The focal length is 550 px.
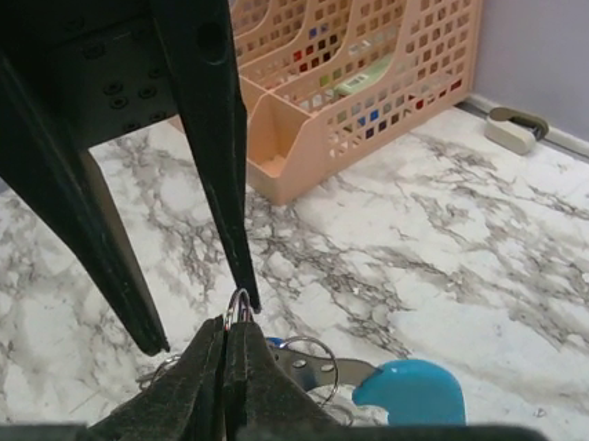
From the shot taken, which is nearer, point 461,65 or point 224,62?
point 224,62

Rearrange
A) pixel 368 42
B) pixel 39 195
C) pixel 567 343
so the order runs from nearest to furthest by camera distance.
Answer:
pixel 39 195 < pixel 567 343 < pixel 368 42

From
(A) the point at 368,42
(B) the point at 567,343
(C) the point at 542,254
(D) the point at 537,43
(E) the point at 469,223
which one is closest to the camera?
(B) the point at 567,343

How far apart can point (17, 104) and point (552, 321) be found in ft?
1.516

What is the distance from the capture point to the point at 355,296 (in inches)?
20.22

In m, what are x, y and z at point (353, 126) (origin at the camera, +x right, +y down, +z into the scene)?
(0.067, -0.107, 0.641)

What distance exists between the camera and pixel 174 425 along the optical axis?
7.4cm

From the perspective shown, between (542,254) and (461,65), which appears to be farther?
(461,65)

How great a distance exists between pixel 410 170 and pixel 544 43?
0.201 m

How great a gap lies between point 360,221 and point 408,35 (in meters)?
0.213

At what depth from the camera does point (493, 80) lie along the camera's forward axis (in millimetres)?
716

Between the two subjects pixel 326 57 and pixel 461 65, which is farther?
pixel 326 57

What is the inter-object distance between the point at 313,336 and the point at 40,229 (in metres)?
0.381

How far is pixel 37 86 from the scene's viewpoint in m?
0.152

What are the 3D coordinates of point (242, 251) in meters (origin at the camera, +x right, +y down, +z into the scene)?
(-0.015, 0.009, 0.155)

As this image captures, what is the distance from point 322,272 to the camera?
0.543m

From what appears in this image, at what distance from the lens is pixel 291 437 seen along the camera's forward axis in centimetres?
3.3

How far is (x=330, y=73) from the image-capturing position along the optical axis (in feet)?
2.249

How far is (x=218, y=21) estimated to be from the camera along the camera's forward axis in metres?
0.131

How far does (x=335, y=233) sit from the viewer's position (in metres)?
0.582

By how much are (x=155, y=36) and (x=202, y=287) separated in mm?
409

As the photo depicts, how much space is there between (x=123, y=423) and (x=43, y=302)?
1.781 ft

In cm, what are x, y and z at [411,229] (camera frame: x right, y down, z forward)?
(12.0, 1.0, 57.2)
